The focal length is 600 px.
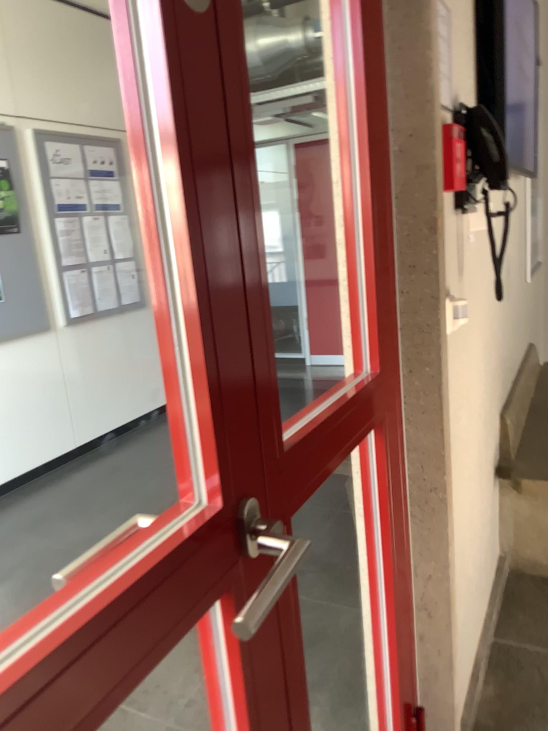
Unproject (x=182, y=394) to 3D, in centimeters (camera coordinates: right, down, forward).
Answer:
(-10, 3, 65)

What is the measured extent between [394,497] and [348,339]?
1.12 feet

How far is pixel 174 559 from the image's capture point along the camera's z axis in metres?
0.57

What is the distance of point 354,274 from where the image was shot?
1.12 metres

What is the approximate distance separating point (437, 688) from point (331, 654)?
2.11 ft

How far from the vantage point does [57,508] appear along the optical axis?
10.7 ft

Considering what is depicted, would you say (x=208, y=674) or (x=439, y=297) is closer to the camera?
(x=208, y=674)

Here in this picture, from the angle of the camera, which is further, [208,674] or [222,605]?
[208,674]

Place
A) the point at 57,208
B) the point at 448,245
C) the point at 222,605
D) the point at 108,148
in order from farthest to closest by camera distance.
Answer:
the point at 108,148 > the point at 57,208 > the point at 448,245 > the point at 222,605

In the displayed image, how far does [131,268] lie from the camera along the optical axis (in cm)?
456

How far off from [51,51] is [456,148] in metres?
3.35

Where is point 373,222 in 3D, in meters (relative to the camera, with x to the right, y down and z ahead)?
(0.18, -0.25, 1.09)

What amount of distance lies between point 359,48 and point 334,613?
1.84m

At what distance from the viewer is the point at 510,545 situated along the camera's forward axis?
234 centimetres

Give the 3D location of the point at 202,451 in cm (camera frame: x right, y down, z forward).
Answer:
(-7, 9, 62)

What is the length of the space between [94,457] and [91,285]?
45.7 inches

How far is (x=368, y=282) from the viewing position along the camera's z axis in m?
1.10

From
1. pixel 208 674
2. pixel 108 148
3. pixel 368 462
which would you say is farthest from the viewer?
pixel 108 148

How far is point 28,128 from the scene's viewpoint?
362cm

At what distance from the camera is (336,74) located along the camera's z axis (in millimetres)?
1061

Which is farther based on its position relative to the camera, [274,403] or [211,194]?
[274,403]

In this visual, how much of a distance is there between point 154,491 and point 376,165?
2753mm

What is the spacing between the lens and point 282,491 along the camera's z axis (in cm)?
76
